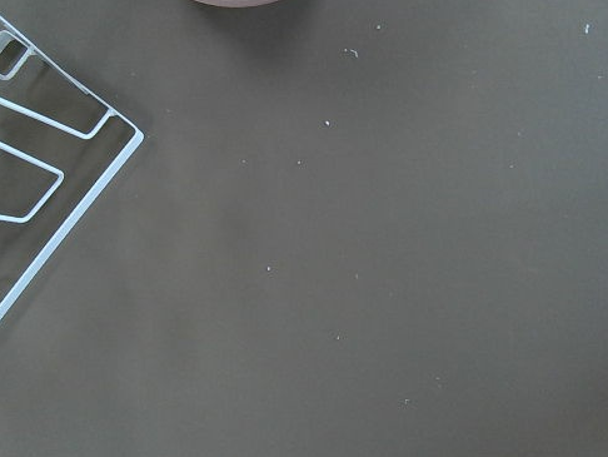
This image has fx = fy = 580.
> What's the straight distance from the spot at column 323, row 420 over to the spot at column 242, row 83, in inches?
Roughly 9.4 in
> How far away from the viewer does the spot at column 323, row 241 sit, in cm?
Roughly 40.2 cm
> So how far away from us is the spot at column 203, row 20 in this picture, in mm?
Roughly 420 mm
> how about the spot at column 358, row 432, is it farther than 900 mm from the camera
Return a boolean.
False
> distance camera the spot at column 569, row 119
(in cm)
Roughly 40.9 cm
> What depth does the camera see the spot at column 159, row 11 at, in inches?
Roughly 16.6 in
